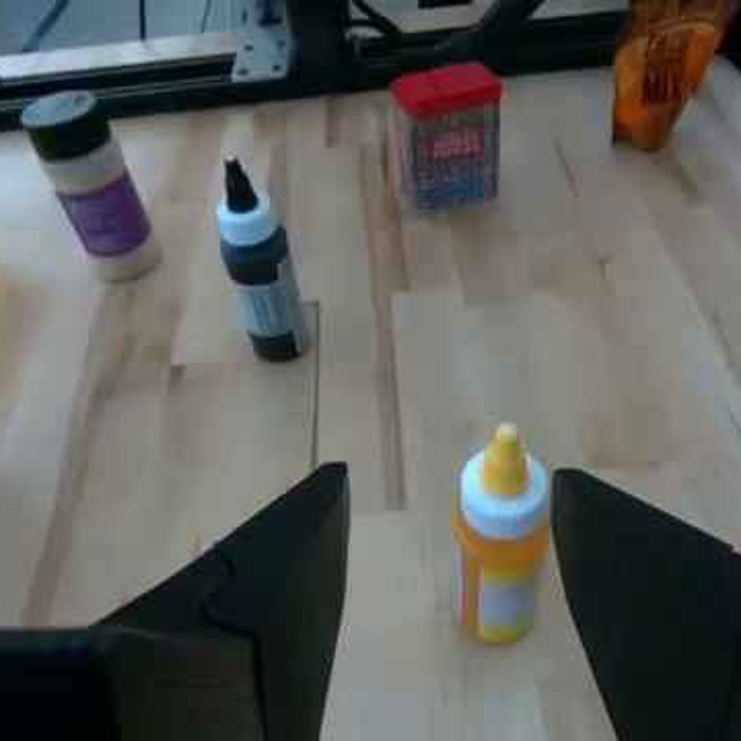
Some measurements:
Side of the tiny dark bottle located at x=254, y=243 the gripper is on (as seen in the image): right
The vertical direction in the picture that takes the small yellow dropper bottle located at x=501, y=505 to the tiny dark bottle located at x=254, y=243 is up.
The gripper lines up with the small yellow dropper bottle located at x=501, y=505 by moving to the right.
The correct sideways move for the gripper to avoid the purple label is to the right.
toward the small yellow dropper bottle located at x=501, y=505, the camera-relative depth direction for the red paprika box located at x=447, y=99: closer
